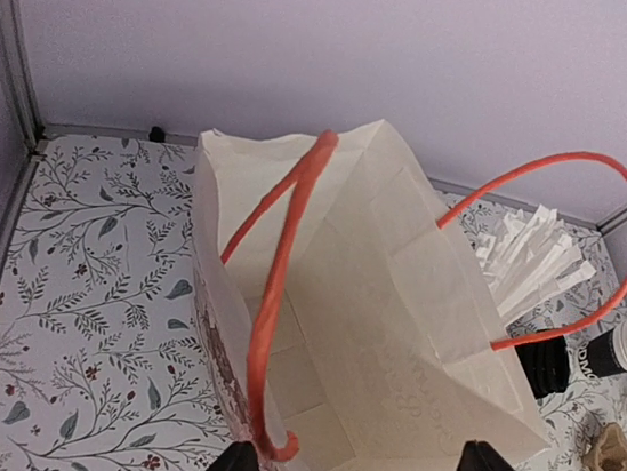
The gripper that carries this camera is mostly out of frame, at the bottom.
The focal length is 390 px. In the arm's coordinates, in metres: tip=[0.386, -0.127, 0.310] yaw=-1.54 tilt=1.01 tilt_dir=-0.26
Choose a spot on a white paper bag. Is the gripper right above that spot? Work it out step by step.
White paper bag: pixel (386, 373)
Where the gripper would land: (233, 454)
Gap right in the image ≈ 0.090 m
Gap up in the image ≈ 0.064 m
Image right, in the arm's axes = (cos(yaw), sin(yaw)) = (cos(-1.54), sin(-1.54)) = (0.031, -1.000)
Image up, in the arm's axes = (-sin(yaw), cos(yaw)) = (1.000, 0.031)
Move = gap right × image right + gap up × image up = 0.090 × (0.031, -1.000) + 0.064 × (1.000, 0.031) = (0.067, -0.088) m
Goal = tip + move = (0.386, -0.127) + (0.067, -0.088) = (0.453, -0.215) m
Distance to move = √(0.067² + (-0.088)²) = 0.111 m
Lined up (within 0.02 m)? 0.111 ≥ 0.02, so no
